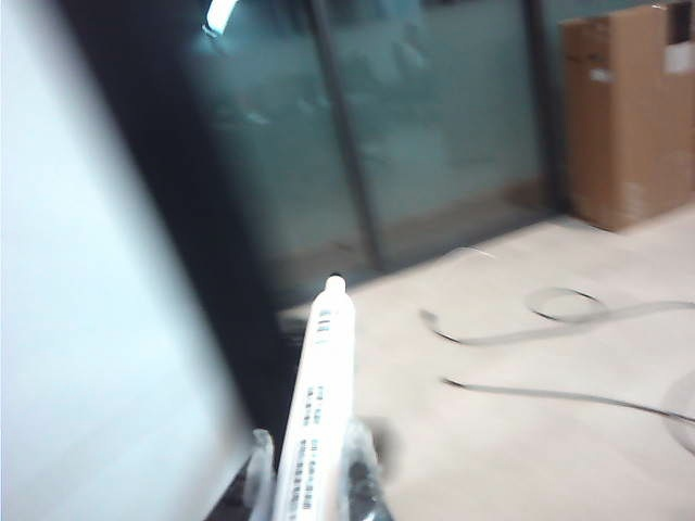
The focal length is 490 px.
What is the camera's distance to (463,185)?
240.9 cm

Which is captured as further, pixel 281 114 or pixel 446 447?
pixel 281 114

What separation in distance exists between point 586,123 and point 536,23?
49.6 centimetres

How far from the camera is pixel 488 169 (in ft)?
7.947

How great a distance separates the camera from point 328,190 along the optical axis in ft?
7.266

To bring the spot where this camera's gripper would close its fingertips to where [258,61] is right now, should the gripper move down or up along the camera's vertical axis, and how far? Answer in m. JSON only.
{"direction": "up", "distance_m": 0.821}

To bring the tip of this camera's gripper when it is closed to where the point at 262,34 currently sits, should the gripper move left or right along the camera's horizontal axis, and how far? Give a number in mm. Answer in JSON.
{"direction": "left", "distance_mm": 349}

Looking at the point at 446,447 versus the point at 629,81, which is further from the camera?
the point at 629,81

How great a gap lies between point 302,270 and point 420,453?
44.41 inches

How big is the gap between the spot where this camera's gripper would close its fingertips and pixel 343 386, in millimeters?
26

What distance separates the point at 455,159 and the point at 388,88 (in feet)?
1.551

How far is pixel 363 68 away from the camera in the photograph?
2.094 meters

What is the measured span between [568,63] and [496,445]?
1689mm

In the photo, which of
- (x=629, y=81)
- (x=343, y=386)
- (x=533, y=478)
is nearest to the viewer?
(x=343, y=386)

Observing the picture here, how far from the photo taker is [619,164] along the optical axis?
2127 millimetres

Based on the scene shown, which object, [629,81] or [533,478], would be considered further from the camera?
[629,81]

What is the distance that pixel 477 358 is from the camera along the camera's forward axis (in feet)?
5.526

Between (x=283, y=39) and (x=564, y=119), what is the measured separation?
1.355 meters

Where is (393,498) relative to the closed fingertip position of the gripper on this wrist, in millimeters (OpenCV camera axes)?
(107, 554, 1127)

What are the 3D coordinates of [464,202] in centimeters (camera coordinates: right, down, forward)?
(54.6, -28.0, 244.1)

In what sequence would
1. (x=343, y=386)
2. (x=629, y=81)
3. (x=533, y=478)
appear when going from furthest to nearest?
(x=629, y=81)
(x=533, y=478)
(x=343, y=386)

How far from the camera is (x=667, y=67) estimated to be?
2.019 meters

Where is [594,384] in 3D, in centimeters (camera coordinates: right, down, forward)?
(70.3, 36.8, 145.0)

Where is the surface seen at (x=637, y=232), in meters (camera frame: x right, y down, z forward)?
(1.332, -0.123, 2.327)

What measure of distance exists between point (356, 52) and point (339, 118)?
0.900 feet

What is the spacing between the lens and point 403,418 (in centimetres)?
148.6

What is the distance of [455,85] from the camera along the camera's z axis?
2236 millimetres
